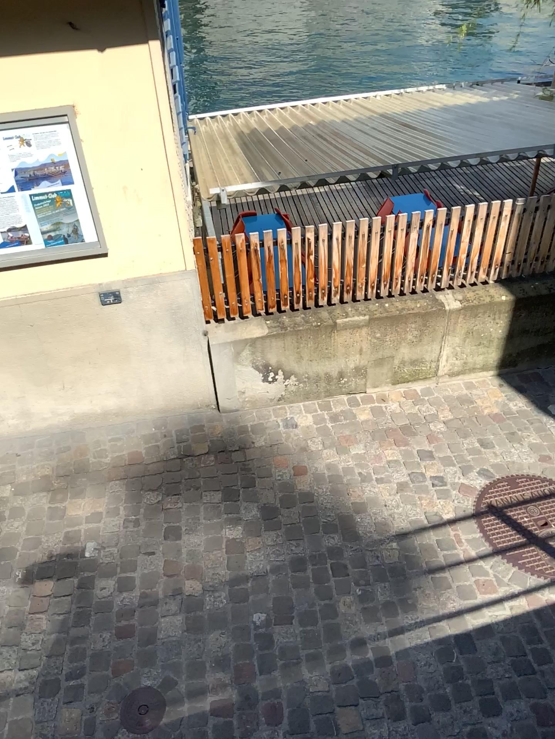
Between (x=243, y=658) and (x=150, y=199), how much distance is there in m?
2.26

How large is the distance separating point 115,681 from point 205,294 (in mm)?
1997

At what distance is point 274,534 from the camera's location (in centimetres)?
332

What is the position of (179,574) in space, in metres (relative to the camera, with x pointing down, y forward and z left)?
(1.05, 3.12, 0.50)

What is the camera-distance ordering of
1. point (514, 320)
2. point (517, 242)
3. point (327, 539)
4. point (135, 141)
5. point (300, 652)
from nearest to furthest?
point (300, 652) < point (135, 141) < point (327, 539) < point (517, 242) < point (514, 320)

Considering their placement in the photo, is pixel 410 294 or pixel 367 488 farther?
pixel 410 294

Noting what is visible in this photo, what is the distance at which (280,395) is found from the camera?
4.07 m

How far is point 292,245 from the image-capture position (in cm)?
351

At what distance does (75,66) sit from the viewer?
2.73 metres

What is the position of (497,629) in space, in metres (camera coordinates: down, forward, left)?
(1.22, 2.87, -1.02)

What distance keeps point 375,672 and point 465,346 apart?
88.4 inches

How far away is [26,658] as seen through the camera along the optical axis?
9.08 ft

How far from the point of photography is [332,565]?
315cm

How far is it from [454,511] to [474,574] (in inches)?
16.2

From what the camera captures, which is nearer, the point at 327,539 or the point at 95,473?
the point at 327,539

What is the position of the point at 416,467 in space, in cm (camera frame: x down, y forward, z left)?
(61, 373, -83)

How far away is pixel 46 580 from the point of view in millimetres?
3078

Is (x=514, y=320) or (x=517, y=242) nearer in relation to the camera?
(x=517, y=242)

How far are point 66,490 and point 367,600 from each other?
180 centimetres

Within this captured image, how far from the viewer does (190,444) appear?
12.6 feet

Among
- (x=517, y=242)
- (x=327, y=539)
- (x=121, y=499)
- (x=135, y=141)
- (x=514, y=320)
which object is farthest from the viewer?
(x=514, y=320)

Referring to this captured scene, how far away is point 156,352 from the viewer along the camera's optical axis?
3697 millimetres

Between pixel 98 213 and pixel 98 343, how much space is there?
0.79 meters
